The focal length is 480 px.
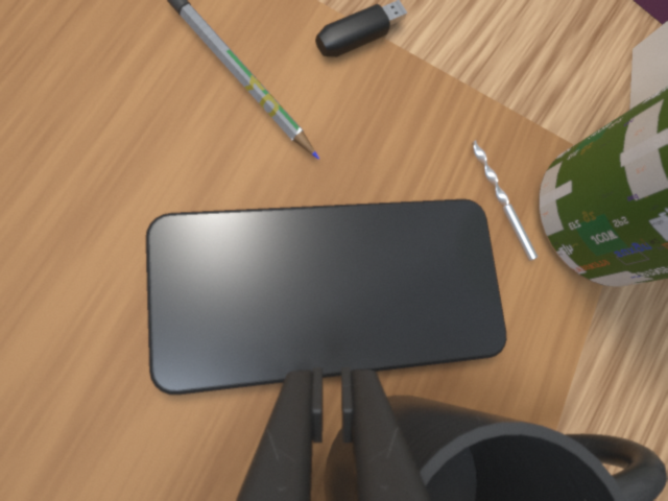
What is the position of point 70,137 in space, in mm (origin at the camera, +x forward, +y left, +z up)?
(204, 112, 48)

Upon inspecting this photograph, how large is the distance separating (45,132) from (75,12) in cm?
6.0

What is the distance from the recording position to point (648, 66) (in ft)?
0.833

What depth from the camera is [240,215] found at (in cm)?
20.2

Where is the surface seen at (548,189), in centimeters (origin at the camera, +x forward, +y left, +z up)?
(22.7, -10.2, 2.9)

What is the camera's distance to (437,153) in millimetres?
234

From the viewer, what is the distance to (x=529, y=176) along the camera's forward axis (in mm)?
241

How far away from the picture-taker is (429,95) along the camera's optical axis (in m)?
0.241

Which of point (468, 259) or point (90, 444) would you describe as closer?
point (90, 444)

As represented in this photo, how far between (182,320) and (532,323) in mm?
157

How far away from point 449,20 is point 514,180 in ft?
0.302

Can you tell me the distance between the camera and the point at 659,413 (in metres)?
0.226

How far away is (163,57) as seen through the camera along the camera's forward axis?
0.220 meters

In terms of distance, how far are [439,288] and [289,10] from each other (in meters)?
0.154

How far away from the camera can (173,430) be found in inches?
7.38

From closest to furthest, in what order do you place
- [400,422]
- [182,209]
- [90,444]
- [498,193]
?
[400,422], [90,444], [182,209], [498,193]

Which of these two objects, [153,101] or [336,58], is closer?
[153,101]
